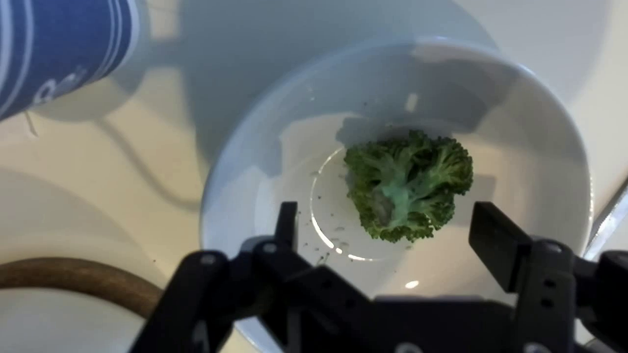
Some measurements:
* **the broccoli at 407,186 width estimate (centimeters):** 6.3
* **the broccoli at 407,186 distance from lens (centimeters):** 16.8
